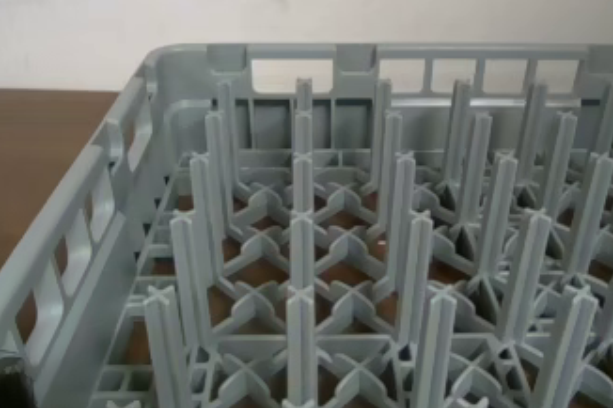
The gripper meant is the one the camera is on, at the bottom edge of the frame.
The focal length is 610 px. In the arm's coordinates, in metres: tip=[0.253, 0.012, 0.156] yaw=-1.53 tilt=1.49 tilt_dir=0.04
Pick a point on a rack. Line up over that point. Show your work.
Rack: at (482, 301)
Going straight down, the gripper lands: below the image
Offset right in the image ≈ 0.088 m
Offset up in the image ≈ 0.197 m
Image right, in the arm's axes = (cos(yaw), sin(yaw)) = (cos(-1.53), sin(-1.53)) = (0.041, -0.999)
Image up, in the arm's axes = (-sin(yaw), cos(yaw)) = (0.999, 0.041)
Move = offset right × image right + offset up × image up = 0.088 × (0.041, -0.999) + 0.197 × (0.999, 0.041) = (0.200, -0.080) m
Target = tip + move = (0.253, 0.012) + (0.200, -0.080) = (0.453, -0.068) m
Distance to move = √(0.200² + (-0.080)²) = 0.215 m
Already lined up (within 0.02 m)? 0.215 ≥ 0.02, so no
